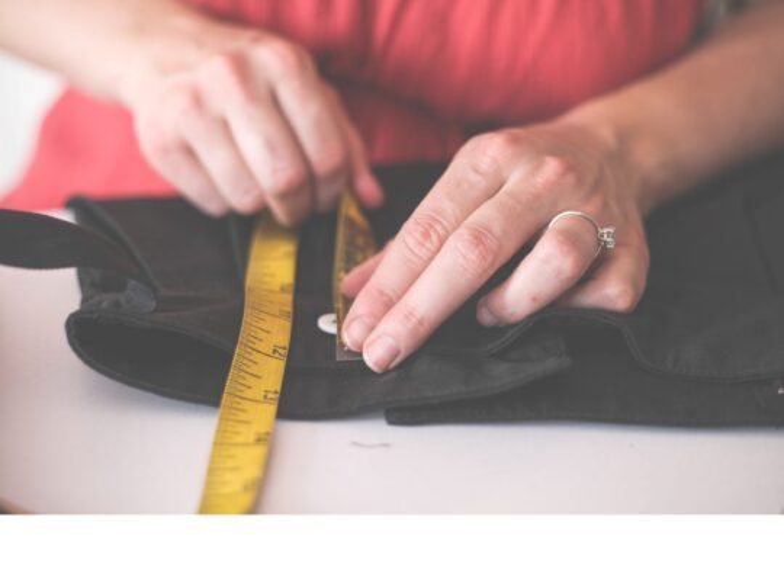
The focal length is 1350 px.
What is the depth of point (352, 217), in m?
0.503
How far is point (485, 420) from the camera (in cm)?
39.8
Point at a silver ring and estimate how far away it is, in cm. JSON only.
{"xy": [601, 231], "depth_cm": 44.2}
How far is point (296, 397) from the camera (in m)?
0.404
